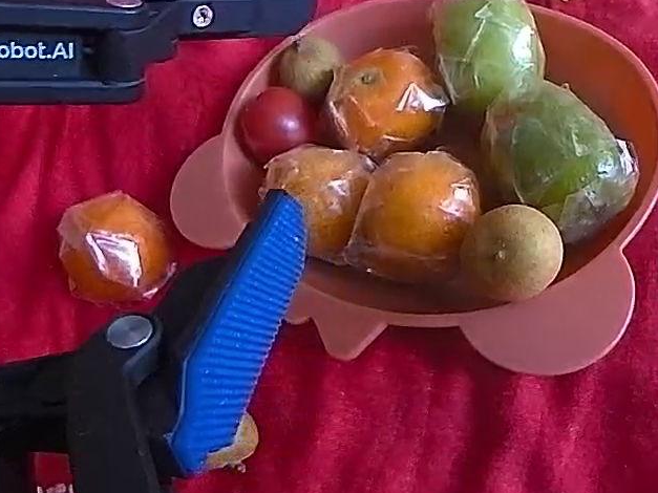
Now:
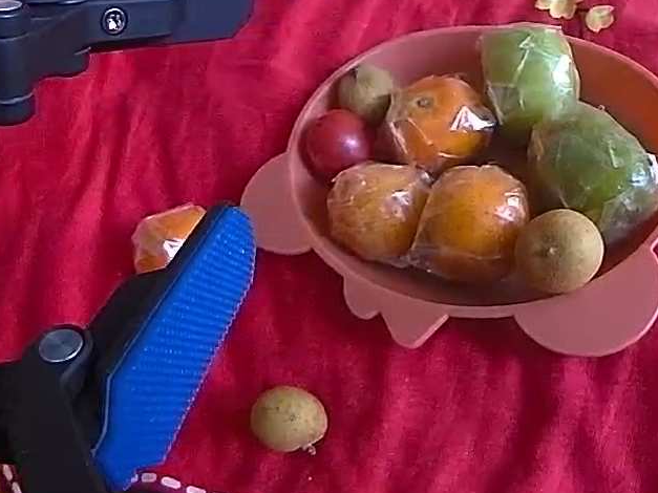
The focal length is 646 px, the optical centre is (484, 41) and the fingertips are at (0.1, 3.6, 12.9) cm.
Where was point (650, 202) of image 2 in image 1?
[619, 196]
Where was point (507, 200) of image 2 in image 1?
[454, 192]
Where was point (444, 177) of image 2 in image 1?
[385, 164]
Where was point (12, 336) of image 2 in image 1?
out of view
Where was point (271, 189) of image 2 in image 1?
[203, 175]
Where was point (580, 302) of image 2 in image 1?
[536, 312]
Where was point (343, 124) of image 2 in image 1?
[281, 103]
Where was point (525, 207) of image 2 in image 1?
[475, 200]
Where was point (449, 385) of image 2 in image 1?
[390, 401]
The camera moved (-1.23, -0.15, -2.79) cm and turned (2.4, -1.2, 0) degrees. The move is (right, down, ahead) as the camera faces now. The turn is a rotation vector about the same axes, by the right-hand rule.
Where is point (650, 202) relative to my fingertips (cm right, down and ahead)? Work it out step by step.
In image 1: (619, 196)
Lens distortion: too large to triangulate
Depth ≈ 20.0 cm
Right of the camera ≈ 5.4 cm
Down from the camera ≈ 5.2 cm
Offset = (right, down, depth) - fingertips = (5.4, 5.2, 20.0) - (0.1, 3.6, 12.9) = (5.3, 1.6, 7.1) cm
Between the fingers? no
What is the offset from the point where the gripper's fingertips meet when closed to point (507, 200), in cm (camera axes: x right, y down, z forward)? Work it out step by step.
In image 1: (454, 192)
Lens distortion: small
With the camera's turn undone = (454, 192) rotated by (-2.4, 1.2, 0) degrees = (467, 221)
Shift in x = 467 - 507 = -40 px
Pixels from centre = 467 - 484 = -17 px
Depth = (focal length * move right - pixels from centre * move ahead) / shift = (646 * (-1.23) - (-17) * (-2.79)) / (-40) = (-794.58 - 47.43) / (-40) = -842.01 / (-40) = 21.1 cm
Right of the camera = (x - centre x) * depth / focal length = (507 - 484) * 21.1 / 646 = 0.8 cm
Down from the camera = (y - centre y) * depth / focal length = (200 - 41) * 21.1 / 646 = 5.2 cm
Offset = (right, down, depth) - fingertips = (0.8, 5.2, 21.1) - (0.1, 3.6, 12.9) = (0.7, 1.6, 8.2) cm
Between the fingers? no
